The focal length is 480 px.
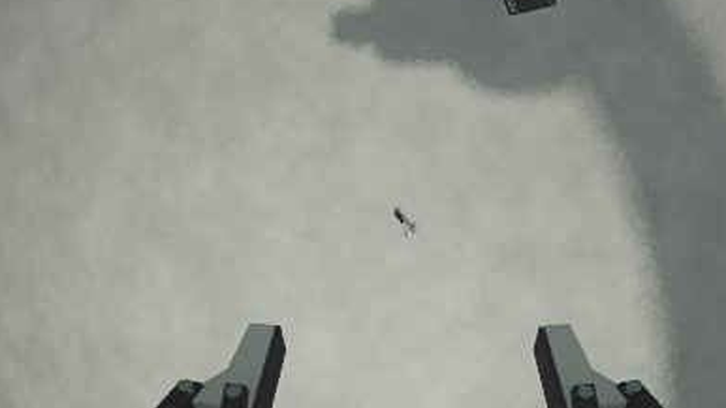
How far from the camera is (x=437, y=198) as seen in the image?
1.443ft

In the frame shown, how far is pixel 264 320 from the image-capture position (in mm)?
460

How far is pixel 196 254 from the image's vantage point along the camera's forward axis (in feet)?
1.530

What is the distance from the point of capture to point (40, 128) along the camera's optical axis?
487 millimetres

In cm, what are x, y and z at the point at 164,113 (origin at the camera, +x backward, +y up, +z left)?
(-46.8, 9.3, 21.1)

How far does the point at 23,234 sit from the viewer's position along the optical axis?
493mm

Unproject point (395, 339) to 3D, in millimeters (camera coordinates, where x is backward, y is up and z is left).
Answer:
(-447, -131, -30)

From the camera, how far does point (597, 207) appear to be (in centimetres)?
42.3

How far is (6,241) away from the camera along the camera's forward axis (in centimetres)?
49.7

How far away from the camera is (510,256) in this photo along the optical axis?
43.4 cm

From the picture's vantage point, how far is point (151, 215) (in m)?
0.471

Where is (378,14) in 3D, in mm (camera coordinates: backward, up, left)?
(-442, 186, -13)
